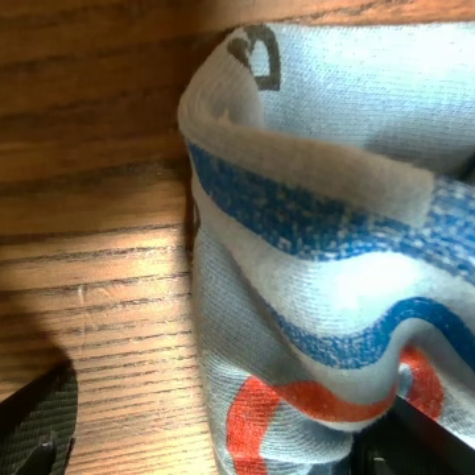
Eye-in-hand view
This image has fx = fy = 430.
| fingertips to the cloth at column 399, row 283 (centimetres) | 5.4 |
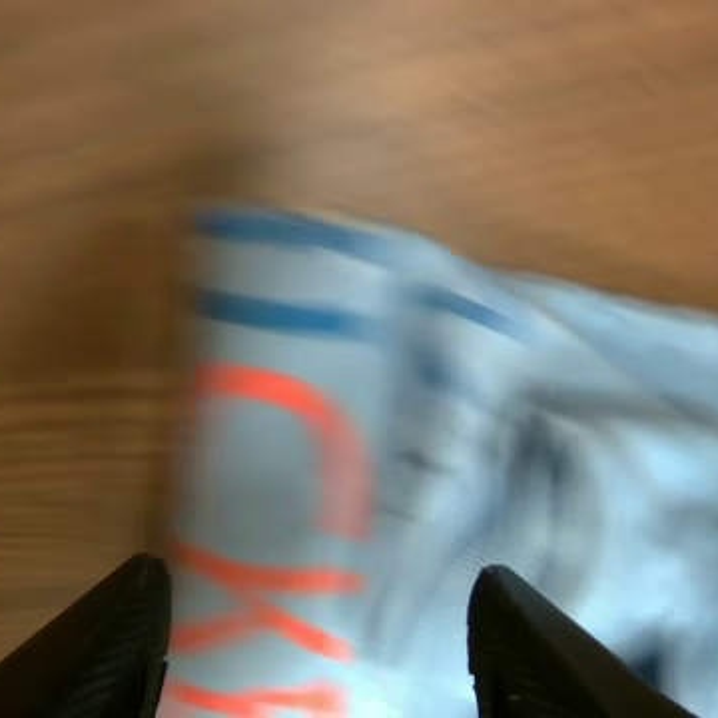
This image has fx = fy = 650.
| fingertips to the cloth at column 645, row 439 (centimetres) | 16.4 |
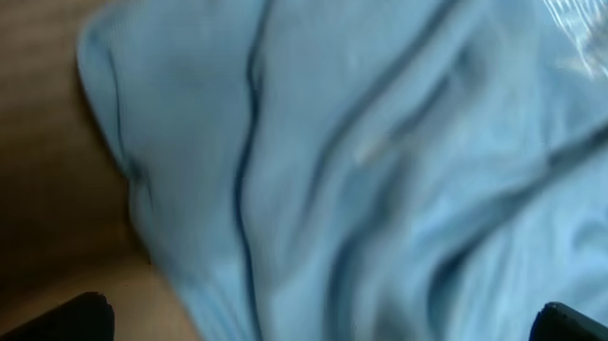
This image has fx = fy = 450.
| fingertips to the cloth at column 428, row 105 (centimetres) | 9.3 |
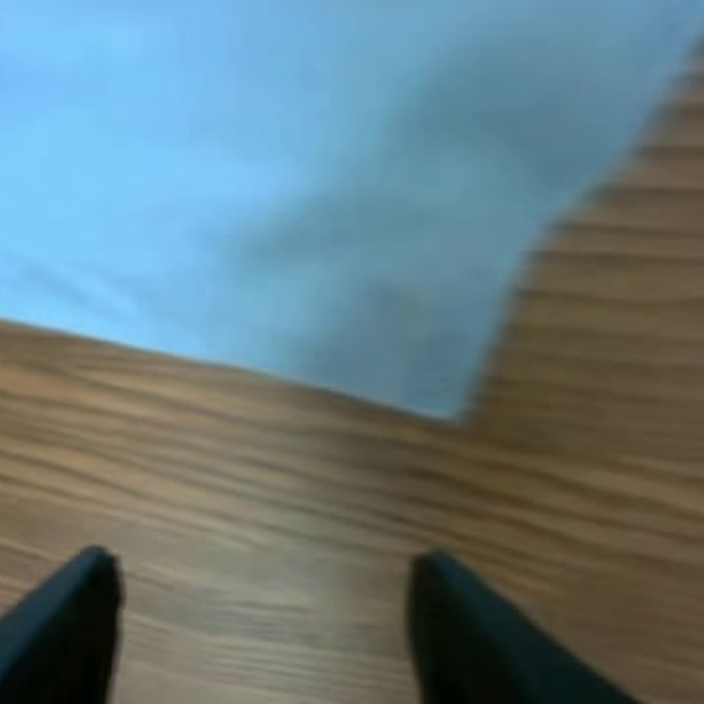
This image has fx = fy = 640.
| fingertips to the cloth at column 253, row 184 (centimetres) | 12.6 |
